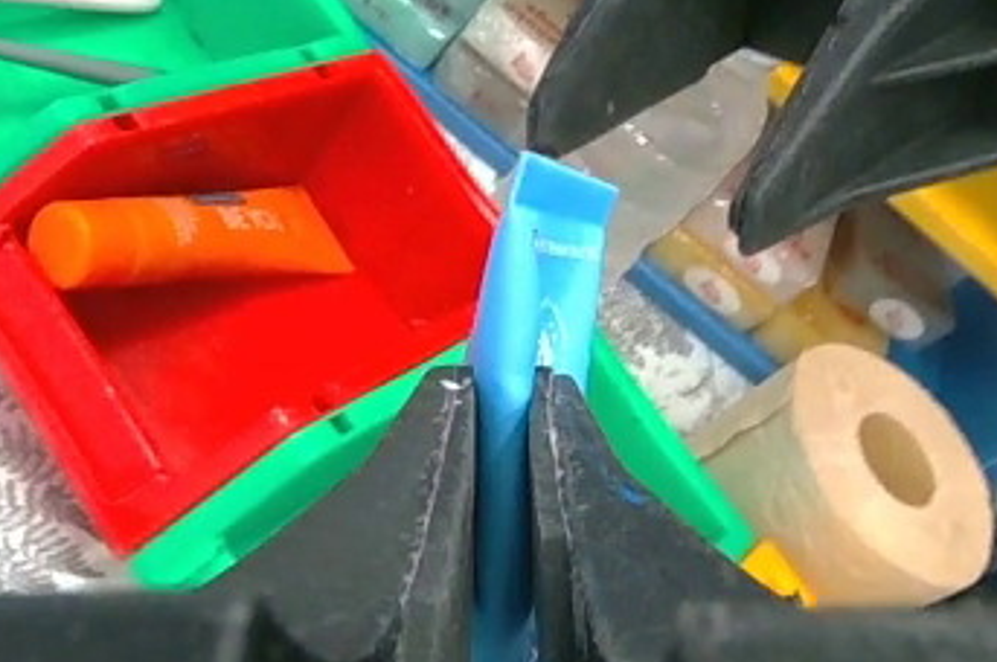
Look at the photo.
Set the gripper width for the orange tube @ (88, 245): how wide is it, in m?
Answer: 0.028
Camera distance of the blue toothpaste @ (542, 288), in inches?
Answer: 5.5
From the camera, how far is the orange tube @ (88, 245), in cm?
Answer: 35.7
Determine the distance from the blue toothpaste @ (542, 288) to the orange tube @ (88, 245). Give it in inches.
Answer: 10.1
